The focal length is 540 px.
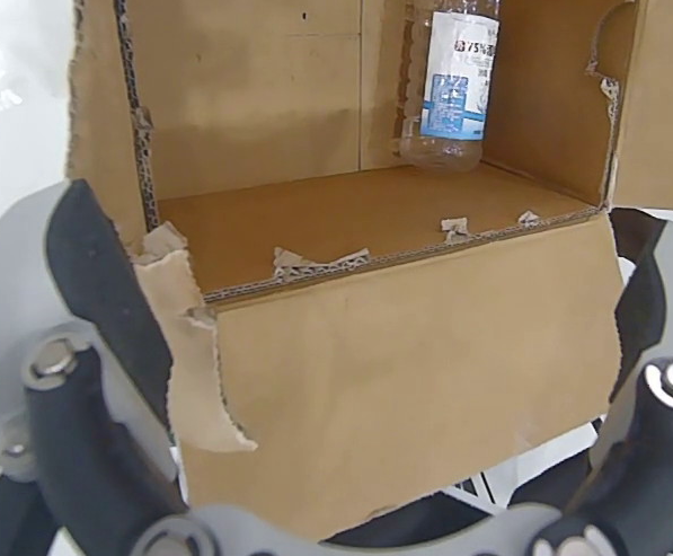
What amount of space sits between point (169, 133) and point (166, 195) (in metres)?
0.04

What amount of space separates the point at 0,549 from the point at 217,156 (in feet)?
1.10

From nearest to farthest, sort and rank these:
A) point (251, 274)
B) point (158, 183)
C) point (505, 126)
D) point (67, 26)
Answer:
point (251, 274)
point (67, 26)
point (158, 183)
point (505, 126)

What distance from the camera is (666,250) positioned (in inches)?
4.36

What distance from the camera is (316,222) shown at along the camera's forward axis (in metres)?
0.35

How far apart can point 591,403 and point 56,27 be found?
1.371 feet

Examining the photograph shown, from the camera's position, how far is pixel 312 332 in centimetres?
28.3

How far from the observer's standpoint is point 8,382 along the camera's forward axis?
9.0cm

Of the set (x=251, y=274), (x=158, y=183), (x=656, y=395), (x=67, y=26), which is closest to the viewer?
(x=656, y=395)

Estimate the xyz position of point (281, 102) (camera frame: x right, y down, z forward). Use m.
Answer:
(-0.042, -0.131, 0.392)

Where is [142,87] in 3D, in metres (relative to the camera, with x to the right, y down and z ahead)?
(-0.129, -0.126, 0.351)

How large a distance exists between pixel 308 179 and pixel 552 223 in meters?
0.19

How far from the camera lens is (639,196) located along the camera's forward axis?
364 millimetres

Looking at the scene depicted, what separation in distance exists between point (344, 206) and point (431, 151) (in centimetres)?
8.8

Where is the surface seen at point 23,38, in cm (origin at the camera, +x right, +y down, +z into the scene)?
(-19.2, -14.4, 31.8)

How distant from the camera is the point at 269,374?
27.7 centimetres

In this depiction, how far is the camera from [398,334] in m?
0.30

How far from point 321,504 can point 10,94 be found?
0.30m

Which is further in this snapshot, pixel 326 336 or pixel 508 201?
pixel 508 201

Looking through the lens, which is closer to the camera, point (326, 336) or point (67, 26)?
point (326, 336)

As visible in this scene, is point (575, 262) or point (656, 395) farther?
point (575, 262)

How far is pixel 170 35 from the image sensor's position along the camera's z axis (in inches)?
13.59

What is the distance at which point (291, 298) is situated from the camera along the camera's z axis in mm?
276
